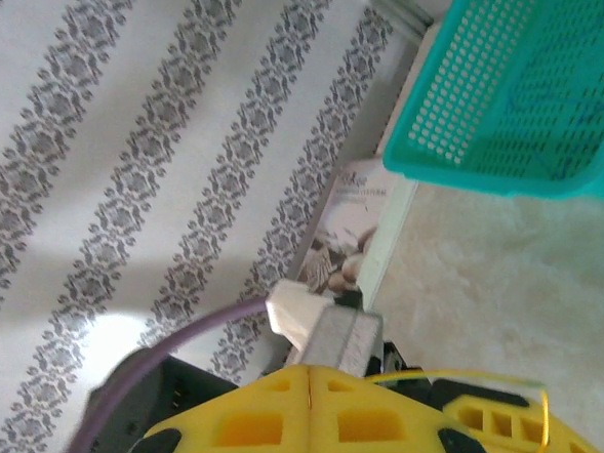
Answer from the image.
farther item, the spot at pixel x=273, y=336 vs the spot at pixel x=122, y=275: The spot at pixel x=273, y=336.
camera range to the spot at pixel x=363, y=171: 64.2 centimeters.
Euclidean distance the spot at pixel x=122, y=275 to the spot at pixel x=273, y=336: 29.1 centimeters.
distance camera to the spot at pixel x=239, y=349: 73.6 centimeters.
